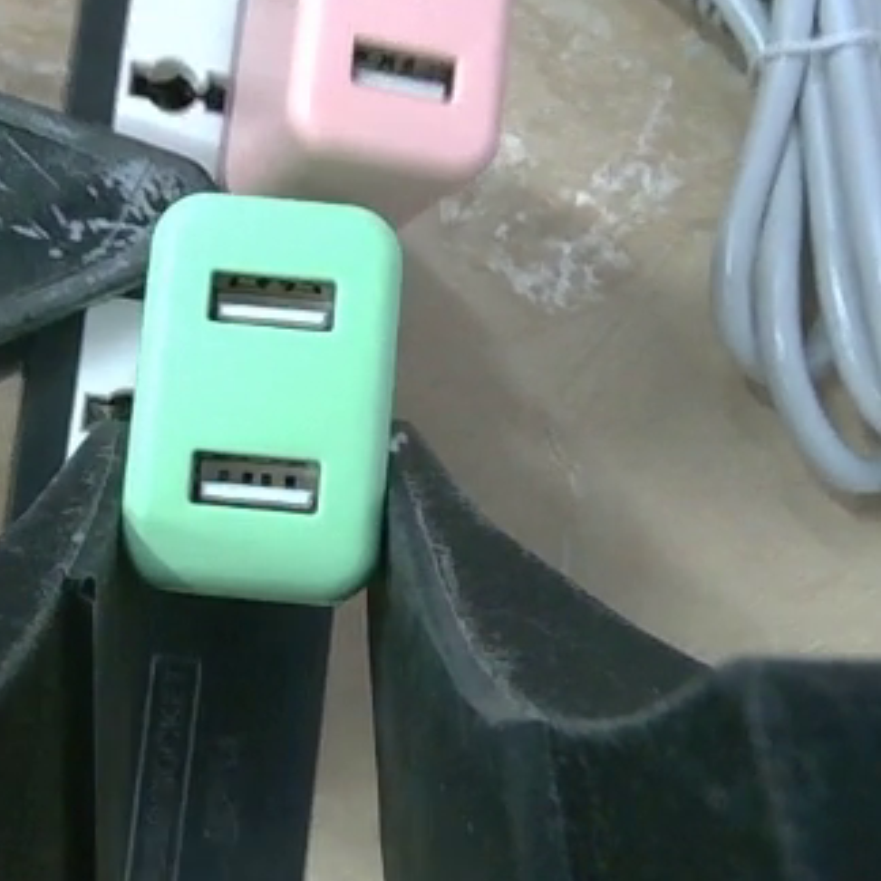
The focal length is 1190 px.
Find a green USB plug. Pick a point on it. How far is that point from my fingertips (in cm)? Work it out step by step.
Where the fingertips would meet: at (254, 445), depth ≈ 15.0 cm
Green USB plug: at (256, 455), depth ≈ 11.5 cm
Ahead = object depth − fingertip depth = 11.5 − 15.0 = -3.5 cm
Right of the fingertips ≈ 0.1 cm
Down from the fingertips ≈ -0.2 cm
Distance = √(ahead² + right² + down²) = √((-3.5)² + 0.1² + (-0.2)²) = 3.5 cm
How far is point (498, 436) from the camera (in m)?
0.24
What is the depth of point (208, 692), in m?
0.15
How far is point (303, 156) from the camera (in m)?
0.14
